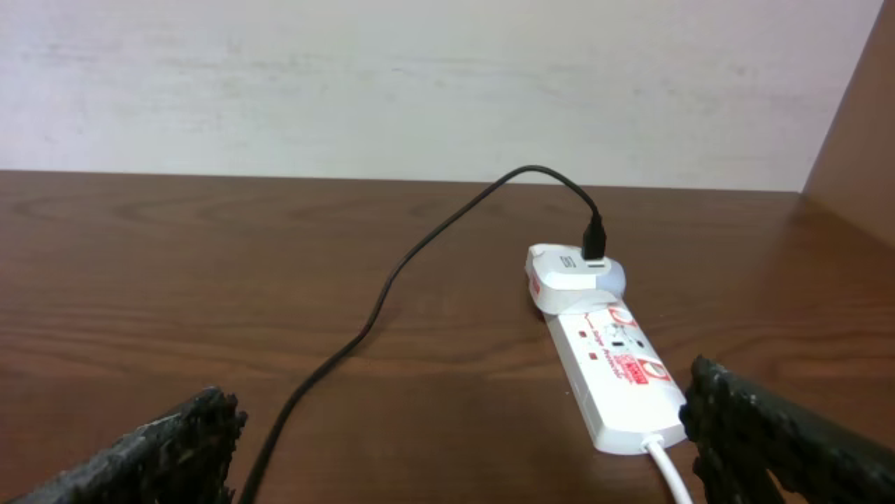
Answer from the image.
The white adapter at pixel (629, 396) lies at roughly 0.28 meters from the camera.
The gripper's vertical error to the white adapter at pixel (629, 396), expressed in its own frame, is 0.13 meters down.
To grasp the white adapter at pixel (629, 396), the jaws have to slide right.
